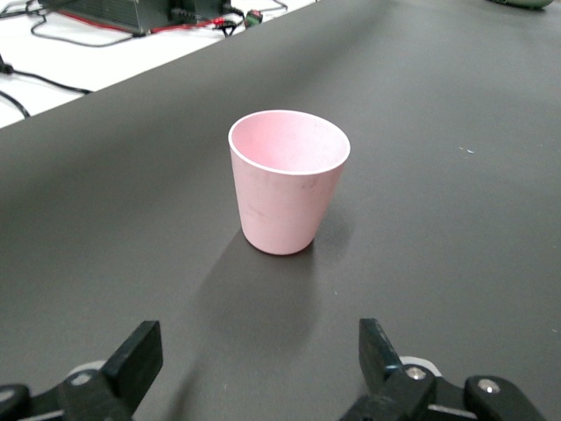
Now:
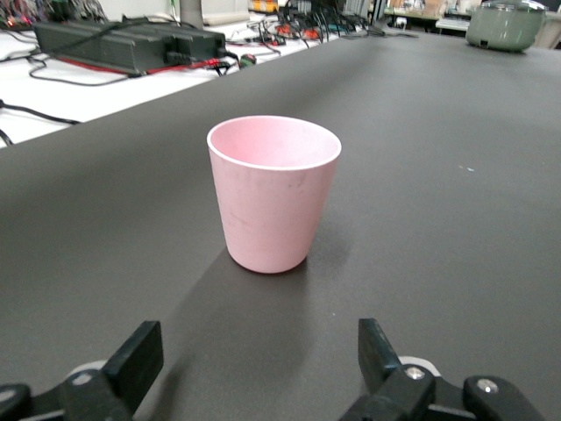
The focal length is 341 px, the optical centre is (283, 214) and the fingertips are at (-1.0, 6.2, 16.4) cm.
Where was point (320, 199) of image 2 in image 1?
[328, 194]
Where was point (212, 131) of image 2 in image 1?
[232, 128]
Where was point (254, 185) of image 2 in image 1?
[272, 185]
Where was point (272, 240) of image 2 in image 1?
[285, 229]
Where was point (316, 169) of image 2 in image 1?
[327, 172]
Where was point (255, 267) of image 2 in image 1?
[268, 249]
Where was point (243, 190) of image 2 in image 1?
[261, 189]
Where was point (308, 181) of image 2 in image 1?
[320, 182]
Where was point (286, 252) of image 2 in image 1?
[296, 238]
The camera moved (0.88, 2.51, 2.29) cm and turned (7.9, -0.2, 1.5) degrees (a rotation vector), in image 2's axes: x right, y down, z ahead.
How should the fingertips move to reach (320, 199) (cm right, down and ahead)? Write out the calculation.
Same point in image 1: (328, 194)
Lens distortion: small
With the camera's turn undone = (328, 194) rotated by (-7.9, 0.2, -1.5) degrees = (329, 240)
Parallax in y = 240 - 199 = 41 px
Pixels from centre = 240 - 214 = 26 px
Depth = (focal length * move down - pixels from centre * move ahead) / parallax = (341 * 2.51 - 26 * 2.29) / 41 = (855.91 - 59.54) / 41 = 796.37 / 41 = 19.4 cm
Right of the camera = (x - centre x) * depth / focal length = (320 - 283) * 19.4 / 341 = 2.1 cm
Down from the camera = (y - centre y) * depth / focal length = (199 - 214) * 19.4 / 341 = -0.9 cm
Offset = (right, down, depth) - fingertips = (2.1, -0.9, 19.4) - (-1.0, 6.2, 16.4) = (3.1, -7.1, 3.0) cm
If I closed now, would that point be between the fingertips? no
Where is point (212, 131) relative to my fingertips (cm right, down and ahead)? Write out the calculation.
Same point in image 1: (232, 128)
Lens distortion: small
With the camera's turn undone = (232, 128) rotated by (-7.9, 0.2, -1.5) degrees = (233, 178)
Parallax in y = 178 - 131 = 47 px
Pixels from centre = 178 - 214 = -36 px
Depth = (focal length * move down - pixels from centre * move ahead) / parallax = (341 * 2.51 - (-36) * 2.29) / 47 = (855.91 - (-82.44)) / 47 = 938.35 / 47 = 20.0 cm
Right of the camera = (x - centre x) * depth / focal length = (212 - 283) * 20.0 / 341 = -4.2 cm
Down from the camera = (y - centre y) * depth / focal length = (131 - 214) * 20.0 / 341 = -4.9 cm
Offset = (right, down, depth) - fingertips = (-4.2, -4.9, 20.0) - (-1.0, 6.2, 16.4) = (-3.2, -11.1, 3.6) cm
If I closed now, would that point be between the fingertips? no
